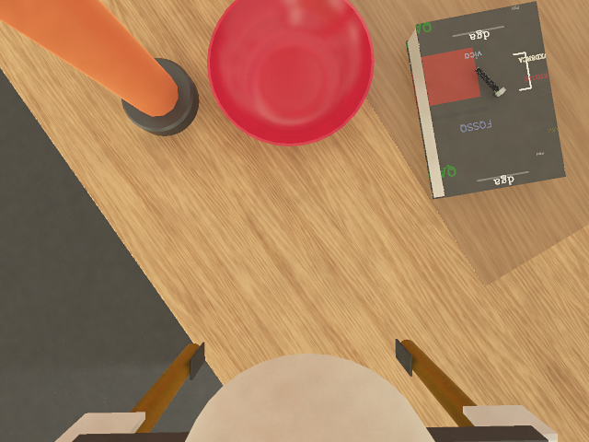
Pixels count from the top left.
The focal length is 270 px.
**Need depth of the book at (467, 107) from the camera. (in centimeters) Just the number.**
30.9

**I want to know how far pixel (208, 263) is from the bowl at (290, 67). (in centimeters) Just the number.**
26.9

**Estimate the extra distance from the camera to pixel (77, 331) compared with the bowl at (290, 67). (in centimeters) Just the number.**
81.1

